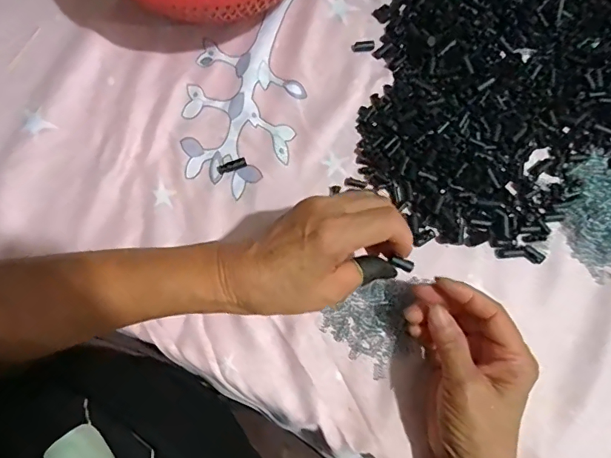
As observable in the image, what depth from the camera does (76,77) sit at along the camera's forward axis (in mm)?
422

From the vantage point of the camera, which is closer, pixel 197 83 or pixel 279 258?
pixel 279 258

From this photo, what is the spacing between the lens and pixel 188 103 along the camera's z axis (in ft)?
1.40

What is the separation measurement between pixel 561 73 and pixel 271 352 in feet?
1.22

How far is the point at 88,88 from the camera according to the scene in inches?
16.56

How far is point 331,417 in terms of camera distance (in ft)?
1.18

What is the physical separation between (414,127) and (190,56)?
227 millimetres

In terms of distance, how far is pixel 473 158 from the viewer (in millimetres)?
409

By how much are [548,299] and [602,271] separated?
5.4 centimetres

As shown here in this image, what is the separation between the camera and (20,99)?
0.41 m

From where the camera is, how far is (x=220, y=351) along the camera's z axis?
14.45 inches

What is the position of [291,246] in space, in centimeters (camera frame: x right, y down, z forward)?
(-1.0, 1.2, 29.3)

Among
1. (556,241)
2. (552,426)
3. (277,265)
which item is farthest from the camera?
(556,241)

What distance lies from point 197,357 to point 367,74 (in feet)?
1.00

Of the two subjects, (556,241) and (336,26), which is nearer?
(556,241)

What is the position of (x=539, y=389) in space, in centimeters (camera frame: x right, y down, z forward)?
(18.8, 13.0, 38.3)

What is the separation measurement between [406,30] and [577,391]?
1.156 feet

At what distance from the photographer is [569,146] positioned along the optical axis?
1.418 ft

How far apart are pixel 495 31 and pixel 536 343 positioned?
0.947ft

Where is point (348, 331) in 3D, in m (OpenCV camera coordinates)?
(0.035, 0.085, 0.381)

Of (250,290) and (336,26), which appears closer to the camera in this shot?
(250,290)

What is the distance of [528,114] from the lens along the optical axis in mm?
431

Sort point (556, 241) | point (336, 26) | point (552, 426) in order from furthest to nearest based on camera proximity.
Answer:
1. point (336, 26)
2. point (556, 241)
3. point (552, 426)
